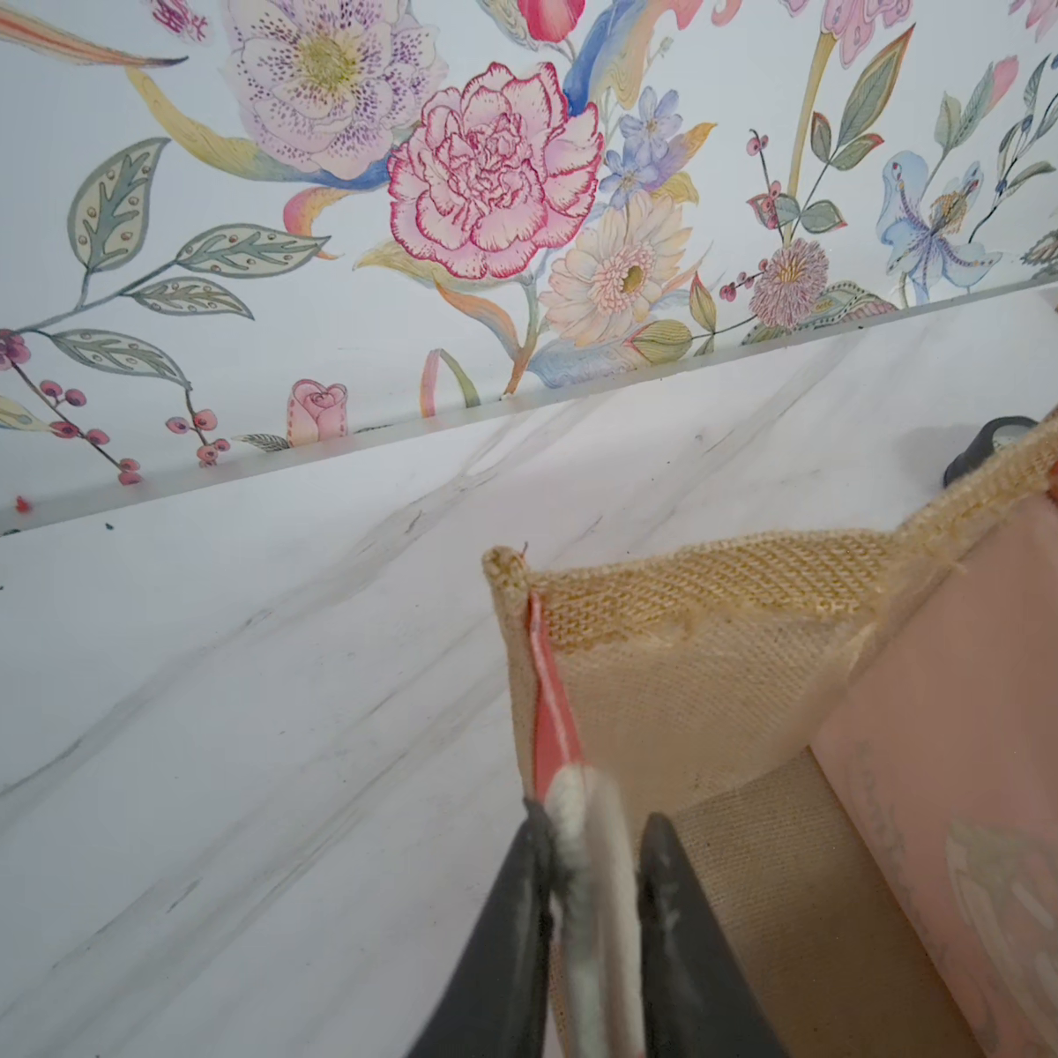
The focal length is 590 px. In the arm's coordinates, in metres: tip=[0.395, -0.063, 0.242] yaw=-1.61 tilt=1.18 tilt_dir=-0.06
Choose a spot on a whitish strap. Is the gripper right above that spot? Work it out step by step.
Whitish strap: pixel (598, 878)
Spot straight below the gripper: (599, 851)
Offset right in the picture: about -0.001 m
Offset up in the picture: about -0.005 m
Picture right, in the arm's axes = (cos(yaw), sin(yaw)) = (cos(-1.61), sin(-1.61)) = (-0.039, -0.999)
Picture up, in the arm's axes = (-sin(yaw), cos(yaw)) = (0.999, -0.039)
Move = offset right * picture right + offset up * picture up = -0.001 * (-0.039, -0.999) + (-0.005) * (0.999, -0.039) = (-0.005, 0.001) m
New position = tip + move = (0.395, -0.063) + (-0.005, 0.001) = (0.390, -0.062) m
Length of the move = sqrt((-0.005)^2 + 0.001^2) = 0.005 m
Lined up (within 0.02 m)? 0.005 < 0.02, so yes
